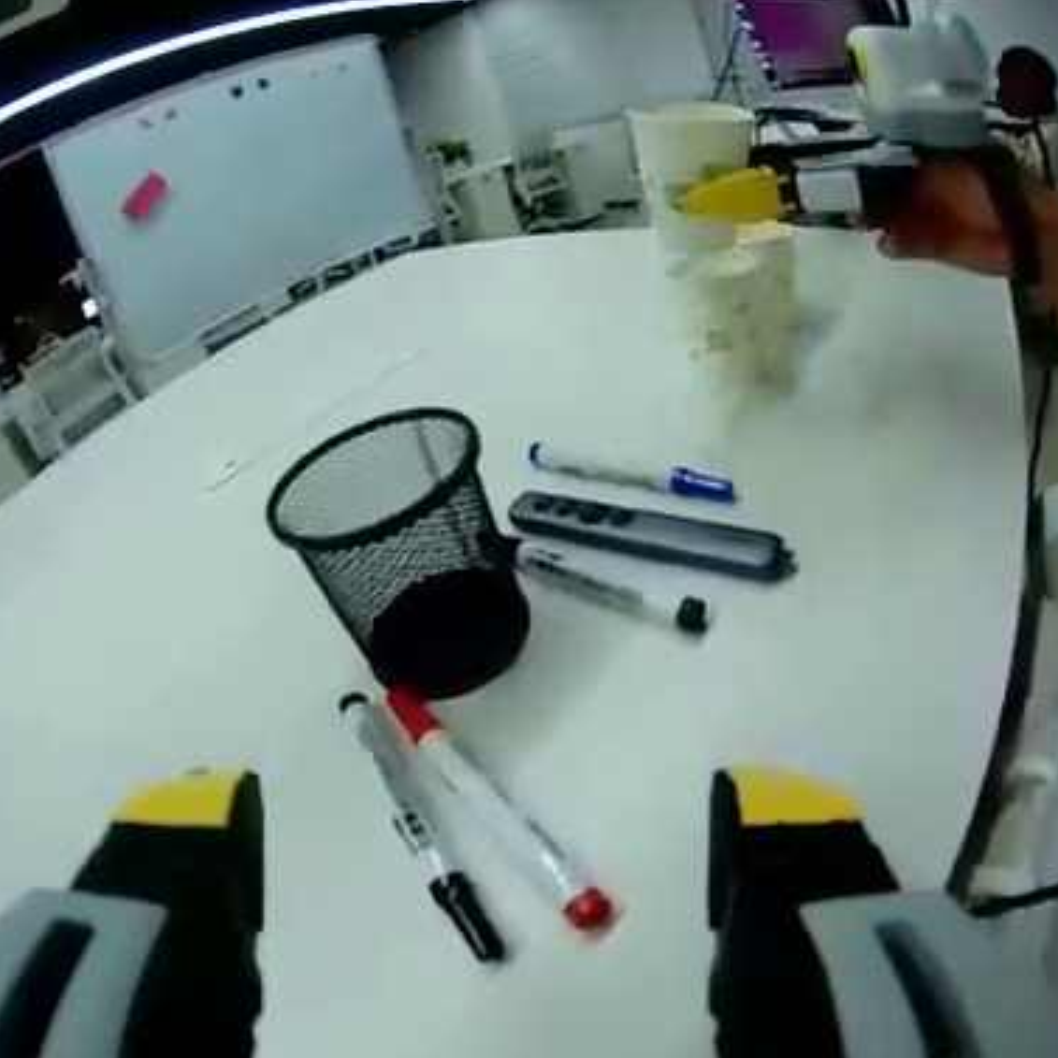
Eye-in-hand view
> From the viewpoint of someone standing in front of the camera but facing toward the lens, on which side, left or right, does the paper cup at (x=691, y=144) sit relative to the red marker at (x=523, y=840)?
left
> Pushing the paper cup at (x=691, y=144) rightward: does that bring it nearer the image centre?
no
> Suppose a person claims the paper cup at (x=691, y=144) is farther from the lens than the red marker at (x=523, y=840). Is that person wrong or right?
right
